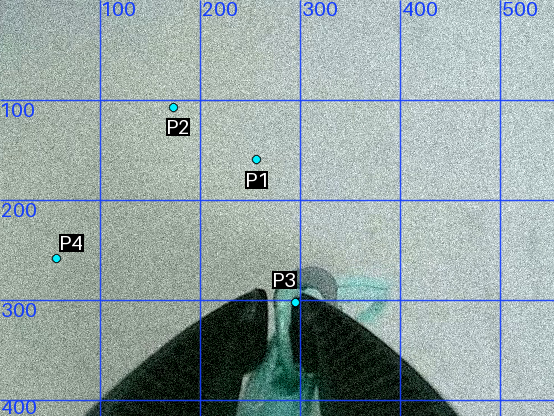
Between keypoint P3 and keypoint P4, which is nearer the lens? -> keypoint P3
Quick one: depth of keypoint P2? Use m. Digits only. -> 0.327
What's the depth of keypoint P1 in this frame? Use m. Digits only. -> 0.310
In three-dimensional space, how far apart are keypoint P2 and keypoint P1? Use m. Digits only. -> 0.064
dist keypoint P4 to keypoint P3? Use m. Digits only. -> 0.243
